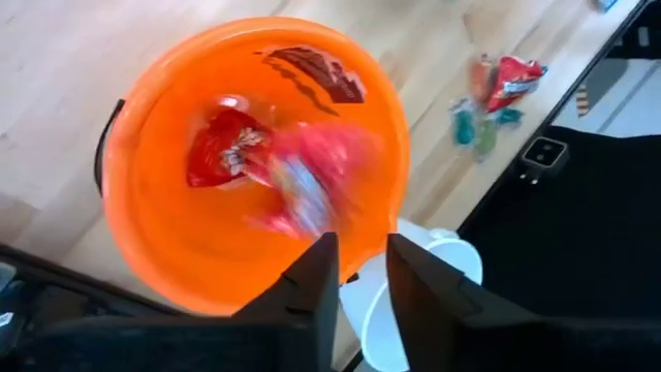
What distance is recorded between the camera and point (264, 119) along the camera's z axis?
0.924 feet

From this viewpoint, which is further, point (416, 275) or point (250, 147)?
point (250, 147)

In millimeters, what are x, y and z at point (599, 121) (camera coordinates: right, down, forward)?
(1773, -453, 2207)

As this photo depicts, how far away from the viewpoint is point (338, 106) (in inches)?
9.29

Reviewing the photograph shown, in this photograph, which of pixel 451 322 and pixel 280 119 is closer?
pixel 451 322

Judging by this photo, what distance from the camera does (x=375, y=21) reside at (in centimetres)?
31.6

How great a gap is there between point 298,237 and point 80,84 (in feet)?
0.612

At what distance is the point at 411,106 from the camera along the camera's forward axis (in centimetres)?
37.1

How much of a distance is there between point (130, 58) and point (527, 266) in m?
0.512

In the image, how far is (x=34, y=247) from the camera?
24.9 centimetres

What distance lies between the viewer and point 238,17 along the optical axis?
0.260 m

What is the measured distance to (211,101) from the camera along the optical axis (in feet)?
0.856

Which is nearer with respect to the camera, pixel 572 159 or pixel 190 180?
pixel 190 180

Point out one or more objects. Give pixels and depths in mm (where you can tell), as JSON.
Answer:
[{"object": "red candy packet", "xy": [321, 181]}, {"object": "orange pumpkin-face bucket", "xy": [135, 134], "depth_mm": 142}]

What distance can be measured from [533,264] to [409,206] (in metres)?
0.200

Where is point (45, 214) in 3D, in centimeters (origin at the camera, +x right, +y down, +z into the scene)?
(-21.3, 1.9, 24.6)

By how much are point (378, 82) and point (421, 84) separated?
201 millimetres

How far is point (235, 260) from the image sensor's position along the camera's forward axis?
0.754 feet
